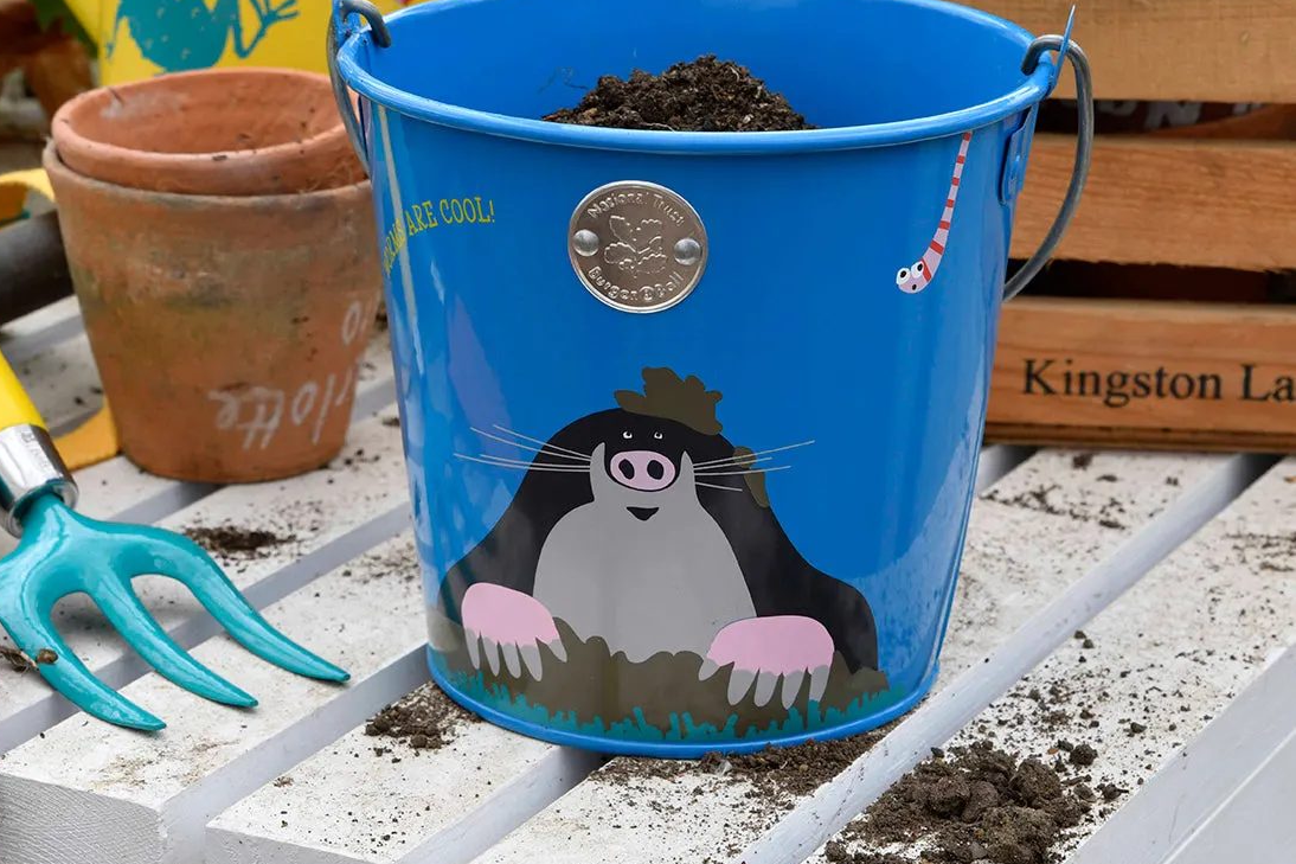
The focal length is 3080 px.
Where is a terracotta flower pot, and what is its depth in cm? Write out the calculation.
Location: (218, 267)
Endpoints: (181, 76), (262, 480)
Size in the image = √((262 − 181)² + (480 − 76)²) = 412 px
Actual size ≈ 12.3 cm
Distance from the camera = focal length × actual size / size in the image = 3080 × 12.3 / 412 = 92.0 cm
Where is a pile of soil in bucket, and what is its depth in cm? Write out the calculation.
Location: (685, 102)
Endpoints: (546, 115), (802, 115)
Size in the image = 802 − 546 = 256 px
Actual size ≈ 6.6 cm
Distance from the camera = focal length × actual size / size in the image = 3080 × 6.6 / 256 = 79.4 cm
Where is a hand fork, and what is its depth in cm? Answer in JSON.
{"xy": [7, 452], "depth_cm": 86.6}
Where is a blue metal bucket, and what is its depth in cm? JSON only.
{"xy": [693, 346], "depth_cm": 74.3}
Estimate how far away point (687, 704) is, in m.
0.780
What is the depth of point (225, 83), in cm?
97.8
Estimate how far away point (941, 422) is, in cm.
77.1
